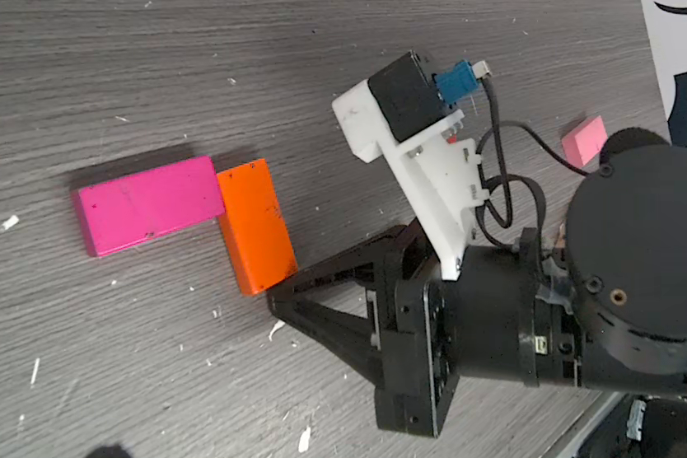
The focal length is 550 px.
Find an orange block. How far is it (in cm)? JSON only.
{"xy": [252, 226], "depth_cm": 27.8}
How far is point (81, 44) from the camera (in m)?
0.251
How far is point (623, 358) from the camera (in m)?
0.188
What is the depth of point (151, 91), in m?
0.270
